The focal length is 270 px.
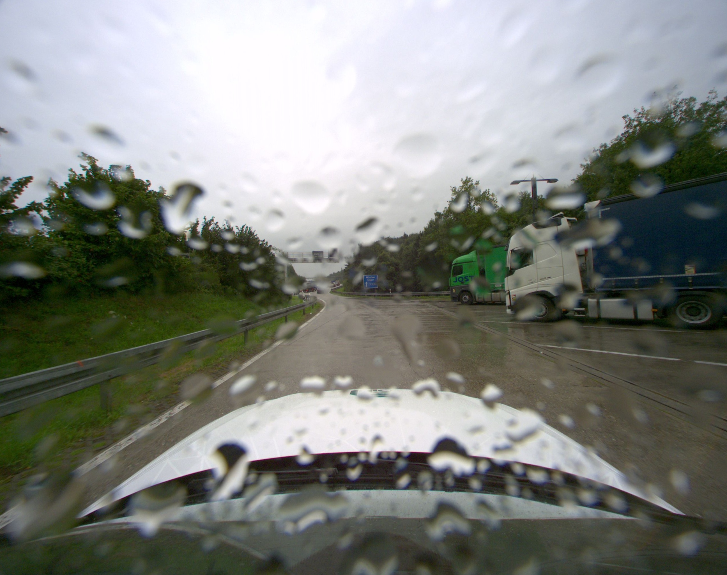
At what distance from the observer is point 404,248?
71539 mm

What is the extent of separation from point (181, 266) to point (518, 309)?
45.4 feet

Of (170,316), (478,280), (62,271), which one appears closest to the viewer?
(62,271)

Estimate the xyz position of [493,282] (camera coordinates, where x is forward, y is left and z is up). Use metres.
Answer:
(18.34, -8.41, 0.25)

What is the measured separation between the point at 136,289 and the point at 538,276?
14.8m

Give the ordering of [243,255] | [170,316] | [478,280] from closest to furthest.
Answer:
[170,316]
[243,255]
[478,280]

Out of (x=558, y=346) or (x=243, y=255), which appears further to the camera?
(x=243, y=255)

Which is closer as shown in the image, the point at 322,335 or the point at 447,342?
the point at 447,342

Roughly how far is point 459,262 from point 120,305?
18.8 metres

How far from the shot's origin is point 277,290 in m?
21.9

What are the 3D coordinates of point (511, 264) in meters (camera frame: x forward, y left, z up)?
(10.75, -5.65, 0.85)

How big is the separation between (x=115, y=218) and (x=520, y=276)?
13.8m

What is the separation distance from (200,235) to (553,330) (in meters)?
18.3

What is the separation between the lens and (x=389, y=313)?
1518cm

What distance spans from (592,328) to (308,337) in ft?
28.7

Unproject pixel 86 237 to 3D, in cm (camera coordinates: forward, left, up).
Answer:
(840, 872, 149)

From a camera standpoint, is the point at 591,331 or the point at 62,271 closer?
the point at 62,271

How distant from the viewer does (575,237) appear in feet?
36.2

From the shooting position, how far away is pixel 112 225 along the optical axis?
8.61 meters

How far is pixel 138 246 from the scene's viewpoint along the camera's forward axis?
9006 millimetres

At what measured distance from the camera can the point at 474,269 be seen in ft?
63.6

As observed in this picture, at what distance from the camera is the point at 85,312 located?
7.09 metres

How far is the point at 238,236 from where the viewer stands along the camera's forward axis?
644 inches
